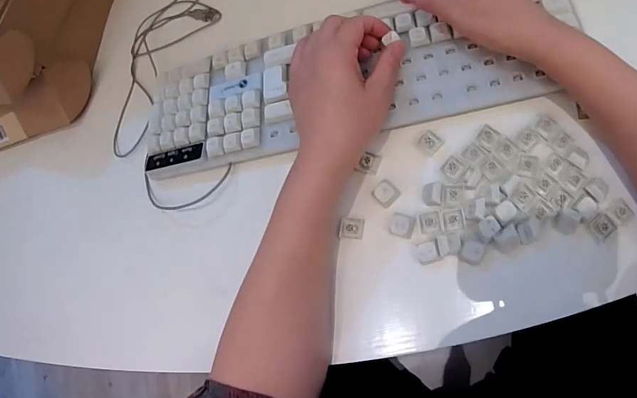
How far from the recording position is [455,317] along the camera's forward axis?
0.304m

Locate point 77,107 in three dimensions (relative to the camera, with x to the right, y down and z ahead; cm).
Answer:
(-31.9, -11.0, 50.8)

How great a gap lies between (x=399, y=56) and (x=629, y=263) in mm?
244

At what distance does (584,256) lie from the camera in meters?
0.273

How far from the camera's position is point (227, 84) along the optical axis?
16.07 inches

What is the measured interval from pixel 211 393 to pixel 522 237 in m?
0.250

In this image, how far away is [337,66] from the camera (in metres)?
0.309

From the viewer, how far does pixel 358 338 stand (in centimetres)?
32.6

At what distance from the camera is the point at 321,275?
1.042ft

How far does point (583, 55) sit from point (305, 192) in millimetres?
215

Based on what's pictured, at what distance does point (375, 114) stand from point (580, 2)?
10.26 inches

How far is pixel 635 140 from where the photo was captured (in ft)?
0.737

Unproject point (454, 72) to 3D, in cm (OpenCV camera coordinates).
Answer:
(10.8, -9.9, 32.8)

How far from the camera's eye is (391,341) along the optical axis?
31.7 centimetres

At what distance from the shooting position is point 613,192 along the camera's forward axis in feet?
0.894

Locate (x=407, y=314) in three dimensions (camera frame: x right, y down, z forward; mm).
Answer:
(65, 87, 317)
